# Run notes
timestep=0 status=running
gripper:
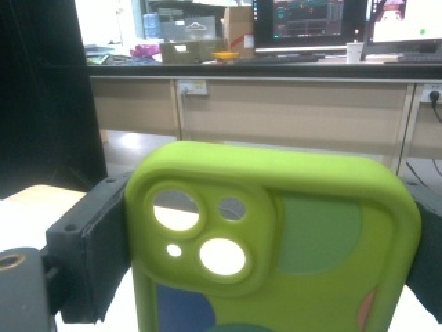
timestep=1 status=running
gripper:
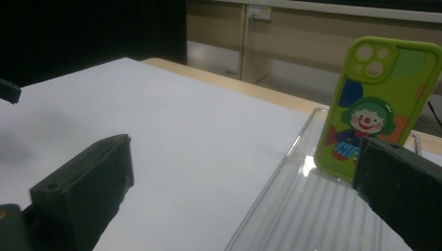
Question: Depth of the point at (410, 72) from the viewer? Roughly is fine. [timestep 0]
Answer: The depth at the point at (410, 72) is 3 feet.

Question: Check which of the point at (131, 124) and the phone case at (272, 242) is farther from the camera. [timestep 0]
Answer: Of the point at (131, 124) and the phone case at (272, 242), the one sitting further away is the point at (131, 124).

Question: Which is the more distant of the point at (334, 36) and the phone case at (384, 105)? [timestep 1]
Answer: Seen from the camera, of the point at (334, 36) and the phone case at (384, 105) the further one is the point at (334, 36).

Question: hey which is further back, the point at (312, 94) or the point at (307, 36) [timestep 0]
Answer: Of the two, the point at (312, 94) and the point at (307, 36), the farther is the point at (307, 36).

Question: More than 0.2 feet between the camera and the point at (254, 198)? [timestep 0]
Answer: yes

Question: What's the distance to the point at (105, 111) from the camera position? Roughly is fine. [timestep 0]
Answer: By my estimate, the point at (105, 111) is 7 feet from the camera.

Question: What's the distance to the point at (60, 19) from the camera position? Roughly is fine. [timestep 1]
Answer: The photo places the point at (60, 19) at a depth of 3 feet.

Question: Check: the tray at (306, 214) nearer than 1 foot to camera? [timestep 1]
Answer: yes

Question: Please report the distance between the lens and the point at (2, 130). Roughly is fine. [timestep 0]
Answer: From where the picture was taken, the point at (2, 130) is about 4 feet away.

